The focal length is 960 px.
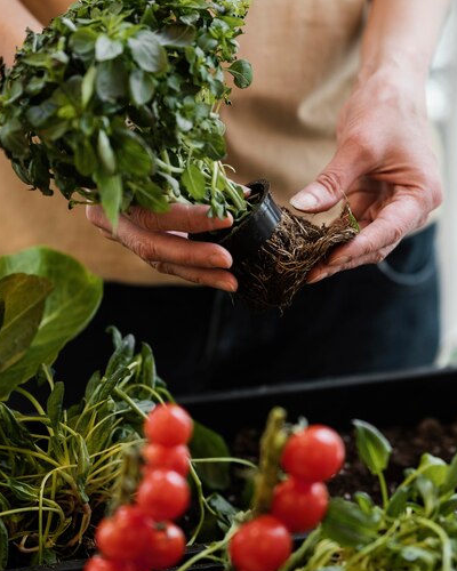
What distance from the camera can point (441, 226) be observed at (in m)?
2.06

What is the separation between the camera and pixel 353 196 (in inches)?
39.6

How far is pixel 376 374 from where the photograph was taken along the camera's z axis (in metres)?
1.22

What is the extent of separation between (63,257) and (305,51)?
1.35 ft

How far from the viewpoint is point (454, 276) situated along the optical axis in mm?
2134

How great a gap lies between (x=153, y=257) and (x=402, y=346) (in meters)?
0.57

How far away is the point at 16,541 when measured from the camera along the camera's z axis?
2.67 feet

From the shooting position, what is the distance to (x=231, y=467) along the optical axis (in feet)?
3.34

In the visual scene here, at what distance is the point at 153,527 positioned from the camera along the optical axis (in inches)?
21.4

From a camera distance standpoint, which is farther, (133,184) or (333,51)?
(333,51)

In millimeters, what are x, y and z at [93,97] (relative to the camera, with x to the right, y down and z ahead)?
(-90, -125, 647)

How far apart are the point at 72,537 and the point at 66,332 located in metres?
0.19

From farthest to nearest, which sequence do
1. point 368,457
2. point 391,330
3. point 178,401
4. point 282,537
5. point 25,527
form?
point 391,330, point 178,401, point 25,527, point 368,457, point 282,537

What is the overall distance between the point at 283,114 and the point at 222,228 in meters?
0.35

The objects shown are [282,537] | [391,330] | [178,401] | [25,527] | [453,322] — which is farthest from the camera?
[453,322]

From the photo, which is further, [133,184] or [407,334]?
[407,334]

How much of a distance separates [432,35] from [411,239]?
283 mm

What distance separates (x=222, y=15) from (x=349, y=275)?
526mm

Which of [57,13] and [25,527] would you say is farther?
[57,13]

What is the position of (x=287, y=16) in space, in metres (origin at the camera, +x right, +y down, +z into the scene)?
(0.07, -0.31, 1.11)

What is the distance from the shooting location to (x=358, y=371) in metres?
1.29

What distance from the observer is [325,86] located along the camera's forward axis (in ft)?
3.81

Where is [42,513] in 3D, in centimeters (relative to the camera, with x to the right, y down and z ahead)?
(-16, 20, 82)
